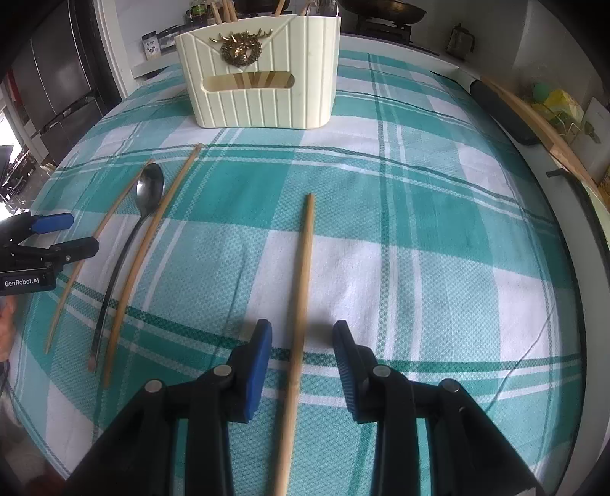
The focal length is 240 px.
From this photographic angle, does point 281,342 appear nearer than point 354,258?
Yes

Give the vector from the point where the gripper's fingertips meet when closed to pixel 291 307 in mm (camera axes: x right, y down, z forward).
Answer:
(-6, -12, 4)

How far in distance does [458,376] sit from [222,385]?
0.135 metres

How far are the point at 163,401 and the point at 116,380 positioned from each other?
9.7 centimetres

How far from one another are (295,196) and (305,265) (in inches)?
2.28

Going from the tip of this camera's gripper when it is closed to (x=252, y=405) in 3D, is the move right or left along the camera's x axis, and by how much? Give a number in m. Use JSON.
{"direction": "left", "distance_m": 0.018}

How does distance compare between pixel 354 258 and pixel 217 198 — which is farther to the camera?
pixel 217 198

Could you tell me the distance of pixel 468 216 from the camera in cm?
16.5

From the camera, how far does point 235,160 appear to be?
0.634 ft

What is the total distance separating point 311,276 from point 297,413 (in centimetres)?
8.0

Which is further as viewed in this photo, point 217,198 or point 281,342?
point 217,198

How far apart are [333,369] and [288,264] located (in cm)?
6.8

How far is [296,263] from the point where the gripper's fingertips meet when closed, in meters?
0.040

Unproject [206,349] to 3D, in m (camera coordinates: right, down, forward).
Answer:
(-0.054, 0.049, 0.120)

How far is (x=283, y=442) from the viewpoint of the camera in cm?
9.7

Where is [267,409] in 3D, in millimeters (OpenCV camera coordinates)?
(-18, 77, 106)

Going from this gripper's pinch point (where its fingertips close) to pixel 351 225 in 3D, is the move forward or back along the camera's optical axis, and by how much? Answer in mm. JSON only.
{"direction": "forward", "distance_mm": 29}

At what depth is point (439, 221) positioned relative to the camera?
0.161 m

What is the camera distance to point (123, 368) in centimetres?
11.0

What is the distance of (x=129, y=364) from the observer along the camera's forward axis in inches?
4.41

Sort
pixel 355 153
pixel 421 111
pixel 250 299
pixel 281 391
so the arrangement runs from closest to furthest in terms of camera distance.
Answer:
pixel 281 391, pixel 250 299, pixel 355 153, pixel 421 111

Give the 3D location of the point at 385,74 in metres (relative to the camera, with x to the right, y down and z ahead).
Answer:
(0.170, -0.381, 0.334)

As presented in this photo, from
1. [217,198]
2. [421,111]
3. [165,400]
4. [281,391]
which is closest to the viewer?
[165,400]

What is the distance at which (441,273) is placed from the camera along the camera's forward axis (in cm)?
14.1

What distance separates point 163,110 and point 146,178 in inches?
8.90

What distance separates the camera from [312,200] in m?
0.168

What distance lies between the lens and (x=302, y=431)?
10.0 cm
